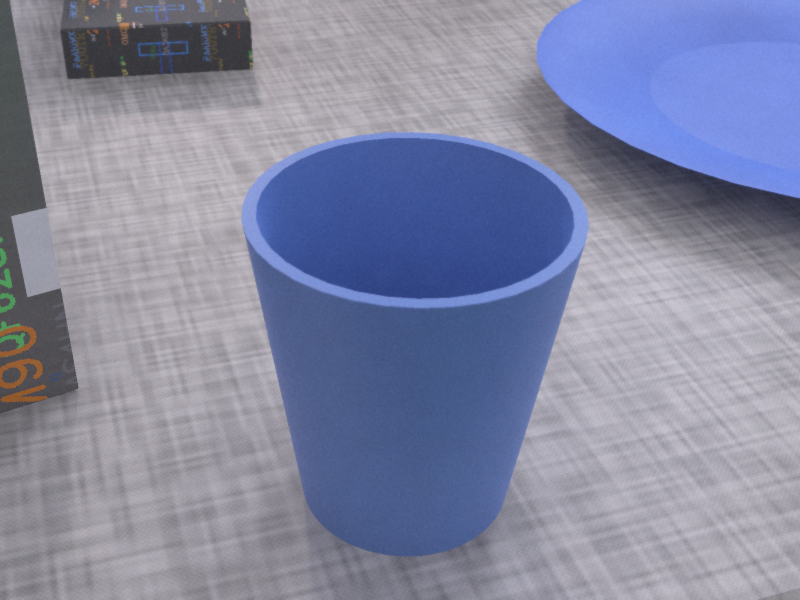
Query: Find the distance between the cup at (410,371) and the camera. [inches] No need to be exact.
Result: 9
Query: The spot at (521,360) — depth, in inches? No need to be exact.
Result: 9
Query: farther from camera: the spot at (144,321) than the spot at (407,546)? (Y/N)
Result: Y
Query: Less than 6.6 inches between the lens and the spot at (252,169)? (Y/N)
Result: N
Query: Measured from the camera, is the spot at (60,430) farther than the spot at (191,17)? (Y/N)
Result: N
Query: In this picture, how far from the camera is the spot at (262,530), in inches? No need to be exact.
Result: 10
